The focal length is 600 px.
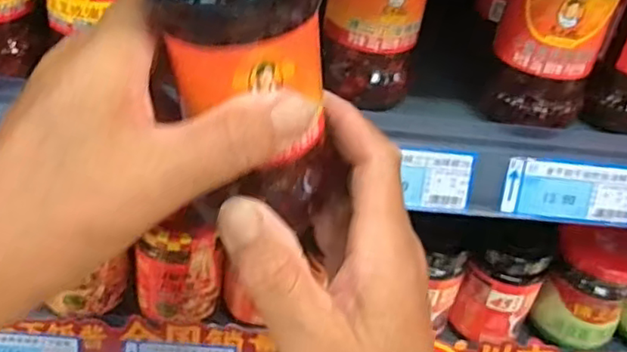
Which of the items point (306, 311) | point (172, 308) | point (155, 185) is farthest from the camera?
point (172, 308)

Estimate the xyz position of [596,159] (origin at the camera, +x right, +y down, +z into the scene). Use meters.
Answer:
(0.170, -0.012, 0.371)

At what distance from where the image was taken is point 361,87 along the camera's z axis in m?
0.364

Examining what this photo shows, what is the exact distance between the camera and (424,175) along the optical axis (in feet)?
1.205

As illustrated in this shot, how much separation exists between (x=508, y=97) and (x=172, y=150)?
23.8cm

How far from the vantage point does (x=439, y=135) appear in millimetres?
370

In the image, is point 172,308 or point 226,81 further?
point 172,308

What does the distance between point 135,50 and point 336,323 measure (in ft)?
0.406

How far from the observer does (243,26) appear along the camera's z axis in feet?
0.656

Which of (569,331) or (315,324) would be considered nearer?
(315,324)

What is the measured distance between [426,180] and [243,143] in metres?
0.187

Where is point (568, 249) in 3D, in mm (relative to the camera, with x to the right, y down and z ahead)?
(190, 53, 469)

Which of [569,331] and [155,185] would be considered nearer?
[155,185]

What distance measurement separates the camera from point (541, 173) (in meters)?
0.372

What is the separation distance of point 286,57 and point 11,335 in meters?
0.364

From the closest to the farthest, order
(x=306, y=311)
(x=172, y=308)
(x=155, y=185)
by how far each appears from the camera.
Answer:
(x=155, y=185)
(x=306, y=311)
(x=172, y=308)

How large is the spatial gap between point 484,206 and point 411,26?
0.120 metres

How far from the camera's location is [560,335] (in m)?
0.491

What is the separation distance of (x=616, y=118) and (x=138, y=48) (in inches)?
11.97

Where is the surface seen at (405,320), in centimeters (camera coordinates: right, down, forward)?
(3.4, 5.3, 23.8)

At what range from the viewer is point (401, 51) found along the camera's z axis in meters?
0.356

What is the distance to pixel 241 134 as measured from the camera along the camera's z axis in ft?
0.670

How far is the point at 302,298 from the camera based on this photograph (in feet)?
0.751
